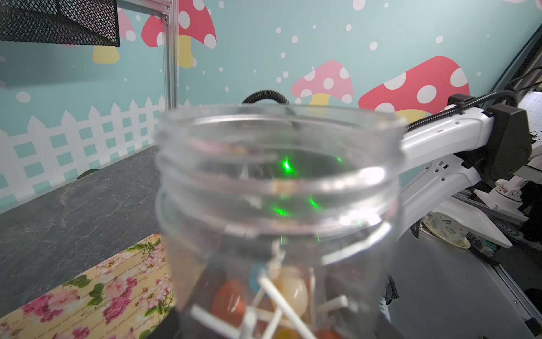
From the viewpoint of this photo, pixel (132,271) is 36 centimeters away.
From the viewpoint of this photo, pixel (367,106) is 61 centimeters away.
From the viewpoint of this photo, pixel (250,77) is 68 centimeters away.
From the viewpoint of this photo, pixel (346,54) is 58 centimeters away.
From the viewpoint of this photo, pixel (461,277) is 55 centimeters away.
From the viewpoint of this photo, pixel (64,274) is 33 centimeters away.
